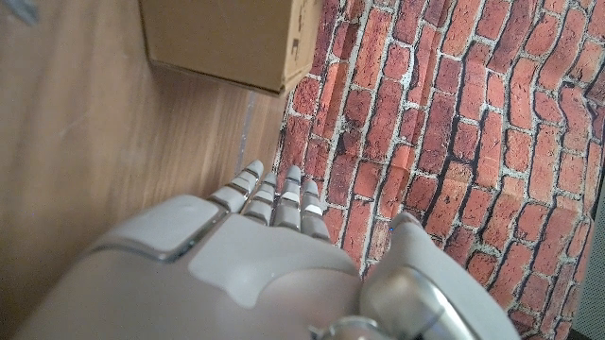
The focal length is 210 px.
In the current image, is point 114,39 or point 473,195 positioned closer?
point 114,39

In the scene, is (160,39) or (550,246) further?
(550,246)

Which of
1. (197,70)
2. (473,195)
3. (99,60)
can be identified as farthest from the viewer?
(473,195)

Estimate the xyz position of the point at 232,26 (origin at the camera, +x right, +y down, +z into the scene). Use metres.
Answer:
(-0.032, -0.060, 0.091)

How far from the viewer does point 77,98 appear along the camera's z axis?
0.074 meters

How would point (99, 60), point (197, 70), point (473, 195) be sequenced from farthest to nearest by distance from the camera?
point (473, 195), point (197, 70), point (99, 60)

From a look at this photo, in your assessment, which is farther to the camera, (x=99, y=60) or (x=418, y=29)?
(x=418, y=29)

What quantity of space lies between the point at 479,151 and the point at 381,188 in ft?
0.820

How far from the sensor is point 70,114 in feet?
0.241

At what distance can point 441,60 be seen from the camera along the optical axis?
1.764 feet

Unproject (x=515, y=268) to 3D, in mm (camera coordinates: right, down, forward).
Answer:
(535, 216, 537)

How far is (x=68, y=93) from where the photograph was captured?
7.2cm

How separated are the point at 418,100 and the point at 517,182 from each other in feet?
0.999

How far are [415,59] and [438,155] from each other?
0.233m

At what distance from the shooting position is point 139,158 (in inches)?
4.24

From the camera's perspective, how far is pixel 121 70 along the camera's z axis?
0.089 meters

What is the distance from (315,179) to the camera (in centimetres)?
54.5

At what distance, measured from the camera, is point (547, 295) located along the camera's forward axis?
0.539m

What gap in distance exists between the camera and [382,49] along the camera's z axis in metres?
0.524

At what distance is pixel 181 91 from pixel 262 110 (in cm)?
19.6

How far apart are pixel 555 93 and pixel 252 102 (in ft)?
2.600

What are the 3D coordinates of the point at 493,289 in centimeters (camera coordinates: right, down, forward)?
(49.4, 27.3, 55.3)

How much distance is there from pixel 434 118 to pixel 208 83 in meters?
0.545
